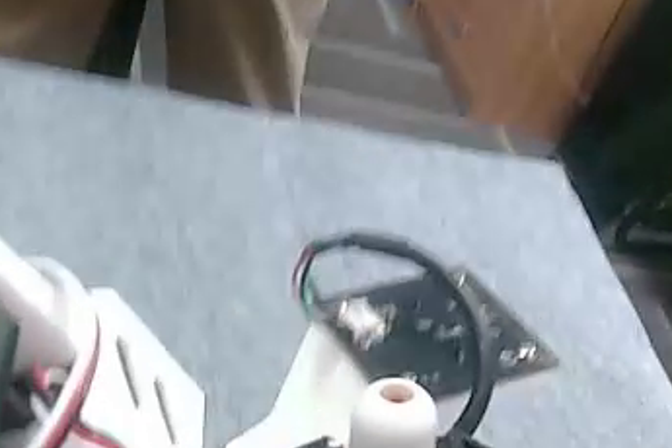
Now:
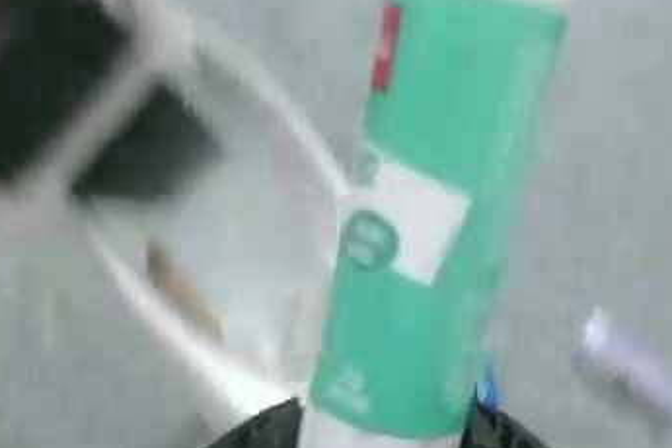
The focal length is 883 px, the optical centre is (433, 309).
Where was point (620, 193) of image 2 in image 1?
out of view
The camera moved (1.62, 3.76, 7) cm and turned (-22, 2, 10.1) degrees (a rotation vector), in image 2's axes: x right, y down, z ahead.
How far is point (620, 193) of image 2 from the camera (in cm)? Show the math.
Match in image 1: out of view, so can't triangulate
Depth by eye ≈ 47.5 cm
